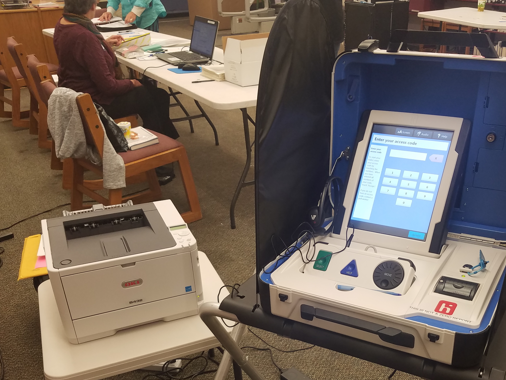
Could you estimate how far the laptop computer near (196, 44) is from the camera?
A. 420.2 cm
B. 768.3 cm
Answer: A
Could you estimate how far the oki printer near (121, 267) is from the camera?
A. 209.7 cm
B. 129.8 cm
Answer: A
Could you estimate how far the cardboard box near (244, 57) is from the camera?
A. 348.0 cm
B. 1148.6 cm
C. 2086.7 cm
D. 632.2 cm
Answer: A
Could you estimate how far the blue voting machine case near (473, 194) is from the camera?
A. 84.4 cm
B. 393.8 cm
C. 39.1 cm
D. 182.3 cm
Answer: D
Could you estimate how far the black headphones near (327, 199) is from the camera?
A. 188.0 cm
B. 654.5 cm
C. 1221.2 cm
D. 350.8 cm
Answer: A
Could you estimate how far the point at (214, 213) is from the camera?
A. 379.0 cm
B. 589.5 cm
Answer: A
